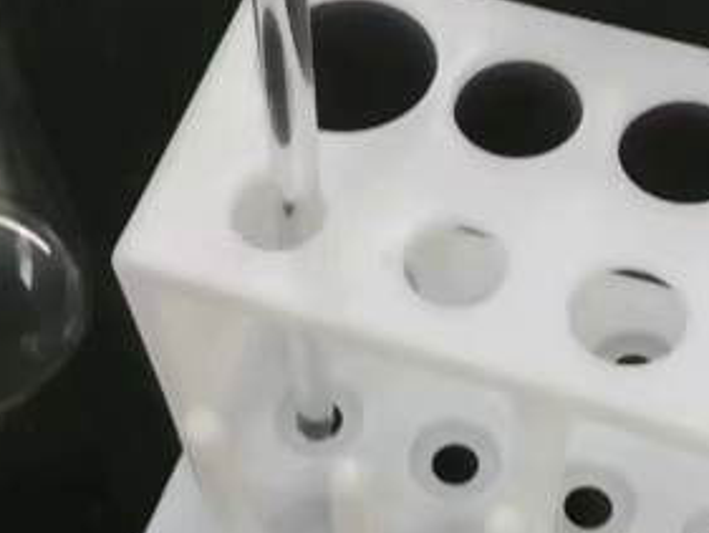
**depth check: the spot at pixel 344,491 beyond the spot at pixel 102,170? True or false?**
False

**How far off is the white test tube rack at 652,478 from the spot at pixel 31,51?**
The distance is about 0.185 m.

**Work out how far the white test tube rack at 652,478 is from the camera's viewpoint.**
About 0.311 m from the camera.

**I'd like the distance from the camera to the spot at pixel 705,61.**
I'd say 0.260 m.

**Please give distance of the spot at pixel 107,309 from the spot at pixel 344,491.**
Just about 0.114 m.

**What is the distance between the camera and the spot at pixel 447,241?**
Depth: 0.254 m.

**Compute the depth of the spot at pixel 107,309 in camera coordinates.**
I'd say 0.345 m.

